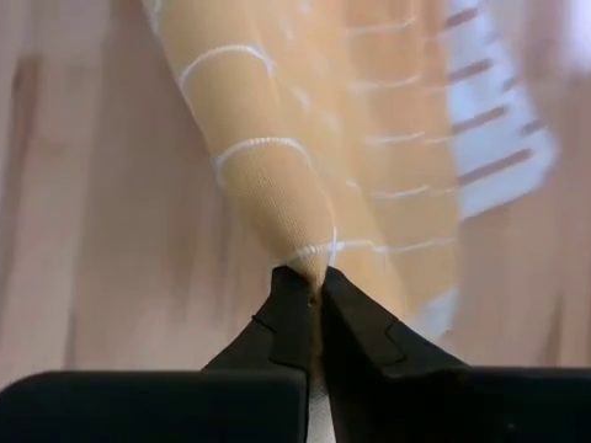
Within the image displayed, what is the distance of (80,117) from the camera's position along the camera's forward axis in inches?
9.24

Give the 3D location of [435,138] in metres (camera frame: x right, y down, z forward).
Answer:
(0.092, -0.055, 0.267)

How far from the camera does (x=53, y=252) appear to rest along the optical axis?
23.0cm

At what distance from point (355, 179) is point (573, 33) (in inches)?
8.01

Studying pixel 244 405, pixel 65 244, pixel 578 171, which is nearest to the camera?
pixel 244 405

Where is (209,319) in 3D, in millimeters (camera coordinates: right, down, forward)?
(-53, 60, 243)

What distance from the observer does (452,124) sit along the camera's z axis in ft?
0.887

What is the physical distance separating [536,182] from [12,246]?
34.2cm

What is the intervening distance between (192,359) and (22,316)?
10.2 centimetres

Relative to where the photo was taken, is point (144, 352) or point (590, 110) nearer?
point (144, 352)

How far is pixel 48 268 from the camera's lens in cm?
22.9

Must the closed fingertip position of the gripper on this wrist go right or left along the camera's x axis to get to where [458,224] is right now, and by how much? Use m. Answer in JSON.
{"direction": "right", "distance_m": 0.102}

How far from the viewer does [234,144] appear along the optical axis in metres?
0.122

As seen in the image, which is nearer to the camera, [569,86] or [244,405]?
[244,405]

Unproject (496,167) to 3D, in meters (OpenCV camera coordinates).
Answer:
(0.139, -0.037, 0.278)

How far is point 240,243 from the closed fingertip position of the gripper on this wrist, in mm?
146

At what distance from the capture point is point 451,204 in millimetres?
270

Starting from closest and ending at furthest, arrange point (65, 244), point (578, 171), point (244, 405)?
1. point (244, 405)
2. point (65, 244)
3. point (578, 171)

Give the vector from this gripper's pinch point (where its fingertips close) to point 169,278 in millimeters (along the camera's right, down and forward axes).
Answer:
(-84, 16, 131)

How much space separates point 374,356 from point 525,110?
28.5 cm

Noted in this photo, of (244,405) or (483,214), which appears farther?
(483,214)

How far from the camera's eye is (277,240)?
0.106 meters

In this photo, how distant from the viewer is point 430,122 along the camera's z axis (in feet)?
0.872

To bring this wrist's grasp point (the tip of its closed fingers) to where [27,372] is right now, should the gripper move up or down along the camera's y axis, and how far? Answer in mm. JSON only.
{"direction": "down", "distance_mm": 69}

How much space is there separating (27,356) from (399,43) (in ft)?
0.974

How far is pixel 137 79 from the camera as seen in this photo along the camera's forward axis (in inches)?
9.48

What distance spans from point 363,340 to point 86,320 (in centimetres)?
21.7
